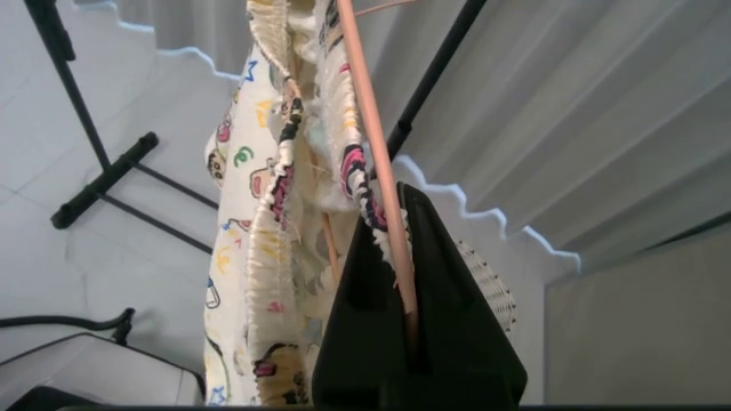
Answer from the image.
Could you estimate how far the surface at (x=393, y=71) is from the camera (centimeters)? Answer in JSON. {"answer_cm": 120.7}
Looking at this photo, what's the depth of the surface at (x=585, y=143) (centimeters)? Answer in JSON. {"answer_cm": 119.8}
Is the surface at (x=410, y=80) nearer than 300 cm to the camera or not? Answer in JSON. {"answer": true}
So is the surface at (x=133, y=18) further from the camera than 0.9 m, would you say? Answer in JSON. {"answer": true}
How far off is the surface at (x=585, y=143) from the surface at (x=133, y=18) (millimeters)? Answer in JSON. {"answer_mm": 1736}
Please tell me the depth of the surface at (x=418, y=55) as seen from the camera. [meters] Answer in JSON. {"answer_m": 1.141}
